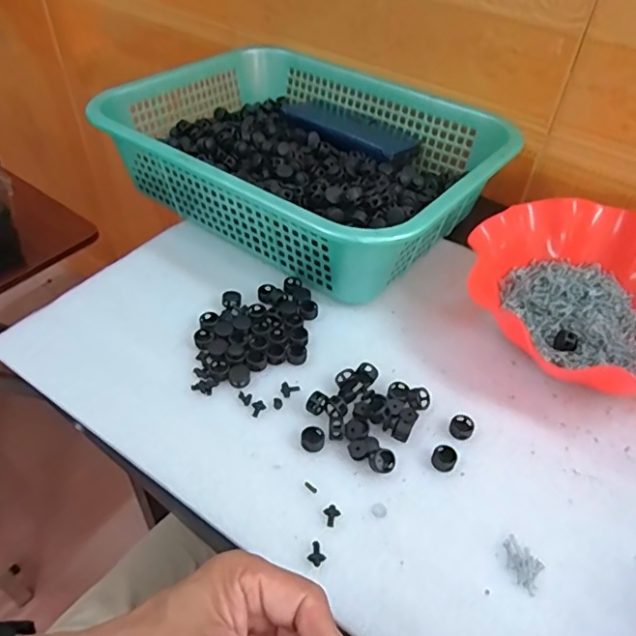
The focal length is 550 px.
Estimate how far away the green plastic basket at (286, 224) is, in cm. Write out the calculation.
Opposite edges: (105, 90), (418, 258)
True size ≈ 38.2 cm
Apparent size = sqrt((418 - 105)^2 + (258 - 90)^2) = 355 px
Depth = focal length * true size / apparent size = 550 * 38.2 / 355 = 59.2 cm
